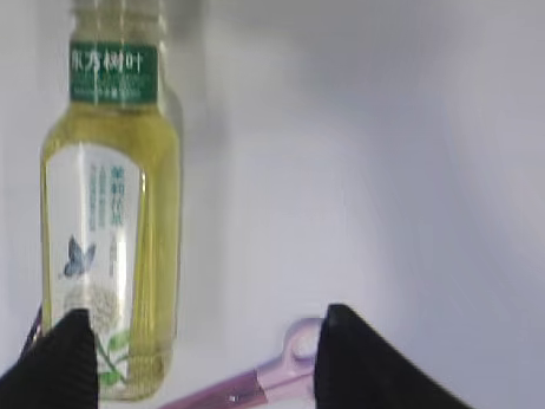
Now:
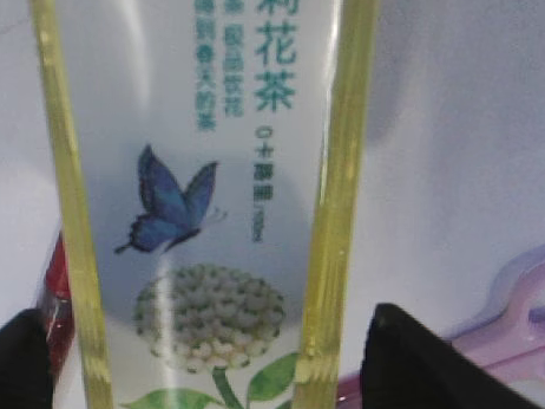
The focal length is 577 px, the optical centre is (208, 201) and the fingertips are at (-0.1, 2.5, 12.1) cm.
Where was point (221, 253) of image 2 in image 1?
[97, 280]
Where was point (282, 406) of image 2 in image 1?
[123, 355]
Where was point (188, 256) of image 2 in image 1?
[84, 280]
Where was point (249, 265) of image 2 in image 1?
[108, 286]
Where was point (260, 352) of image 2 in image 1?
[113, 327]
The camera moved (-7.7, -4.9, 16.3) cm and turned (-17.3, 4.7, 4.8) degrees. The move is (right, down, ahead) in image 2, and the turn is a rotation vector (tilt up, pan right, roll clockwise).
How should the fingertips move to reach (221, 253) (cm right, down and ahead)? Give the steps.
Same point in image 1: (97, 280)
Lens distortion: small
With the camera's turn undone = (97, 280) rotated by (17.3, -4.7, -4.8) degrees = (46, 116)
Parallax in x = 46 - 221 = -175 px
Pixels from centre = 46 - 208 = -162 px
Depth = (focal length * move right - pixels from centre * move ahead) / parallax = (577 * (-7.7) - (-162) * 16.3) / (-175) = (-4442.9 - (-2640.6)) / (-175) = -1802.3 / (-175) = 10.3 cm
Right of the camera = (x - centre x) * depth / focal length = (221 - 208) * 10.3 / 577 = 0.2 cm
Down from the camera = (y - centre y) * depth / focal length = (253 - 201) * 10.3 / 577 = 0.9 cm
Offset = (right, down, depth) - fingertips = (0.2, 0.9, 10.3) - (-0.1, 2.5, 12.1) = (0.3, -1.6, -1.8) cm
If I closed now, would that point be between the fingertips? no
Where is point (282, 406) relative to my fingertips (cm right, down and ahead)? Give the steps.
Same point in image 1: (123, 355)
Lens distortion: small
With the camera's turn undone = (123, 355) rotated by (17.3, -4.7, -4.8) degrees = (83, 187)
Parallax in y = 187 - 406 = -219 px
Pixels from centre = 187 - 201 = -14 px
Depth = (focal length * move down - pixels from centre * move ahead) / parallax = (577 * (-4.9) - (-14) * 16.3) / (-219) = (-2827.3 - (-228.2)) / (-219) = -2599.1 / (-219) = 11.9 cm
Right of the camera = (x - centre x) * depth / focal length = (282 - 208) * 11.9 / 577 = 1.5 cm
Down from the camera = (y - centre y) * depth / focal length = (406 - 201) * 11.9 / 577 = 4.2 cm
Offset = (right, down, depth) - fingertips = (1.5, 4.2, 11.9) - (-0.1, 2.5, 12.1) = (1.6, 1.7, -0.2) cm
If I closed now, would that point be between the fingertips? maybe
